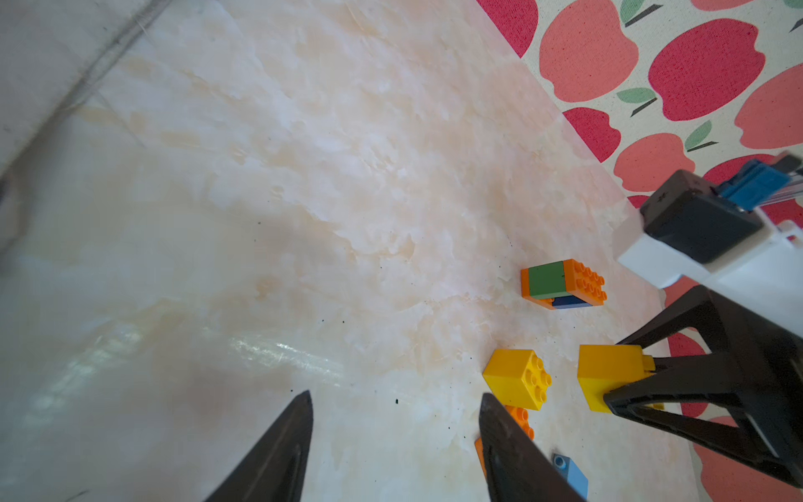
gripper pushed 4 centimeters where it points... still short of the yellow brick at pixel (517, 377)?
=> Yes.
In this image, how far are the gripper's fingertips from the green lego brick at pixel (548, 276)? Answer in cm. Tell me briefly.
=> About 26.6 centimeters straight-line.
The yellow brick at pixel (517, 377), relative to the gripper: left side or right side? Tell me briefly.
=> Right, that's it.
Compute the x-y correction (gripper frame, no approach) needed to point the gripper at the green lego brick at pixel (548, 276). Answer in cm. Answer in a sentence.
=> The gripper should go 16.4 centimeters to the right and 7.6 centimeters down.
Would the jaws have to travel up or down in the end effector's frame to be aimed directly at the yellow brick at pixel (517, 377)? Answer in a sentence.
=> For pointing at the yellow brick at pixel (517, 377), the required vertical shift in the gripper's frame is down.
